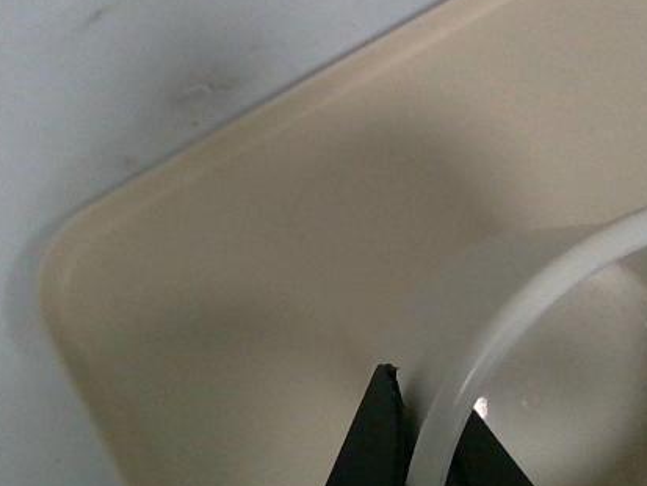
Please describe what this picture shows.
The picture shows a close view of a beige tray-like object with a rounded corner on a pale surface, with a whitish round-rimmed container held between two black gripper tips.
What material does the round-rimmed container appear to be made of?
It appears to be made of translucent or whitish plastic.
How far away does the point at pixel x=310, y=215 sit from the point where this was shot in mm? Roughly is fine. Format: JSON
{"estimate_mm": 240}
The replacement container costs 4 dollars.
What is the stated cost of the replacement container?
4 dollars
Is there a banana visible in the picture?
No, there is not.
